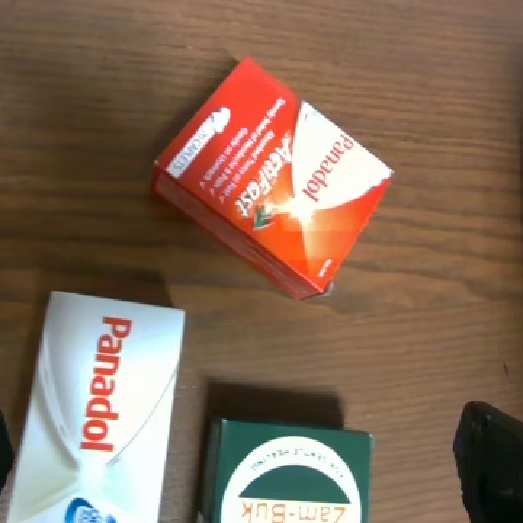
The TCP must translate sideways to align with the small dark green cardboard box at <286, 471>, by 0.026m right.
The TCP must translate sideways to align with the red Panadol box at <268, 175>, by 0.020m right.
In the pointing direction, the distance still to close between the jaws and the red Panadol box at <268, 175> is 0.123m.
